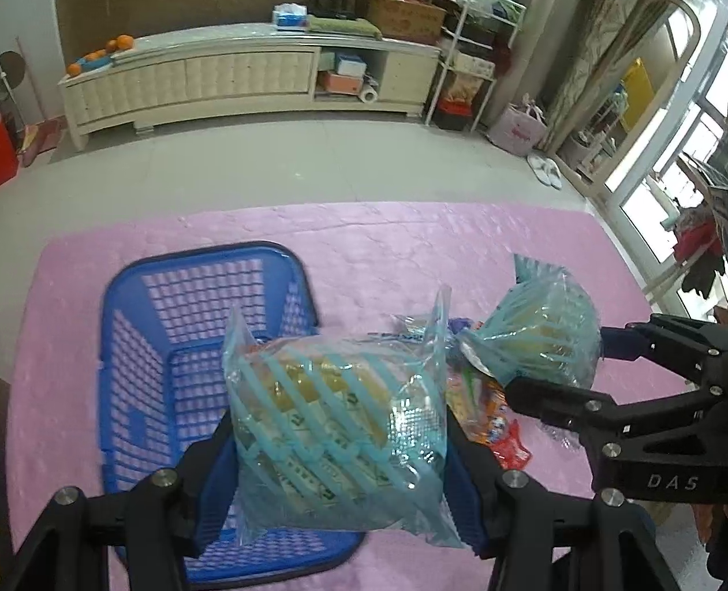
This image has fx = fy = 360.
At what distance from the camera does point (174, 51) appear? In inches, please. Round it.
38 in
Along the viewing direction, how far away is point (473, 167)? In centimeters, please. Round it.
150 cm
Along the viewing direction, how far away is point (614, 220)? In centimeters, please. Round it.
160 cm
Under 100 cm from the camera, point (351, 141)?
nope
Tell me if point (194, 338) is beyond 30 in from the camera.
nope
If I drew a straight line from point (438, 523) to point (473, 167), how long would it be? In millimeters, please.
1624 mm
